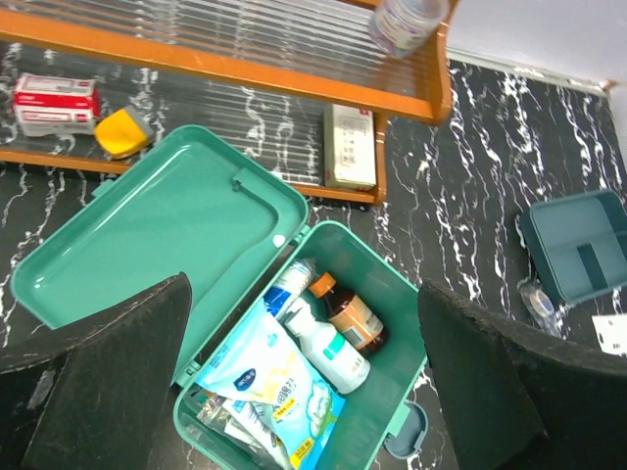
Question: If the goal is to get the red-white box at x=51, y=105 farther from the photo's vertical midline, should I tap its right or left side?
Answer: right

Question: If the image were flipped horizontally, which would be further left, the white bottle at x=334, y=356 or the lid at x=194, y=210?
Answer: the white bottle

Question: Starting above the lid, does the gripper need to move right in the image to reach the white bottle at x=334, y=356?
Answer: yes

Question: Would a gripper entering from the left border of the photo reach the red-white box at x=51, y=105 sooner than one entering from the right border?
Answer: yes

Question: Reading the photo as a north-up map, which of the white bottle at x=334, y=356 or the lid would you reach first when walking in from its northern edge?
Answer: the lid

